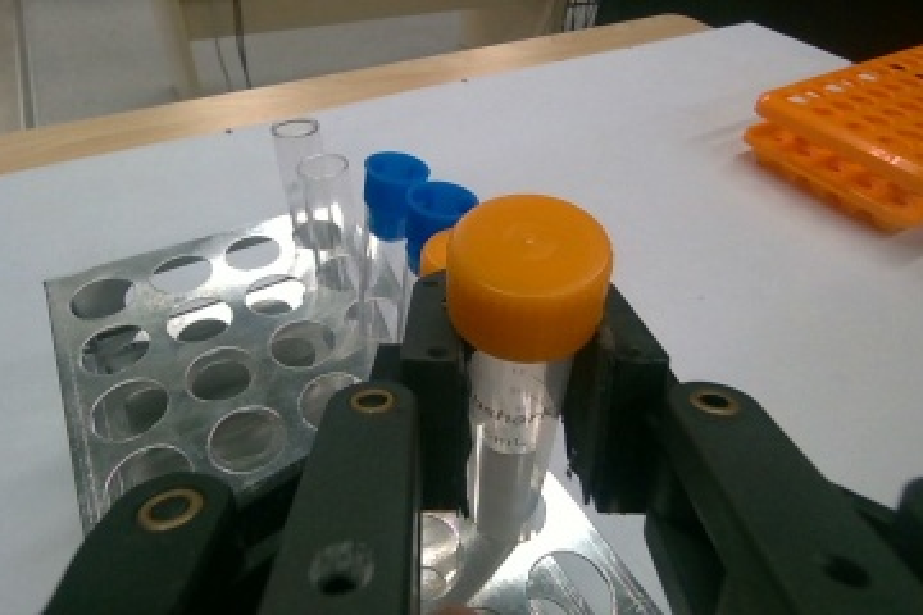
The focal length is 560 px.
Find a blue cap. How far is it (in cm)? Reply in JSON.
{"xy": [396, 170], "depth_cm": 13.9}
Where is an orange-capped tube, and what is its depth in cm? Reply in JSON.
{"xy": [529, 247], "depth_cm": 8.4}
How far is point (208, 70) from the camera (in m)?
1.446
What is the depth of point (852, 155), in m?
0.336
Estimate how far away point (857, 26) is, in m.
1.057
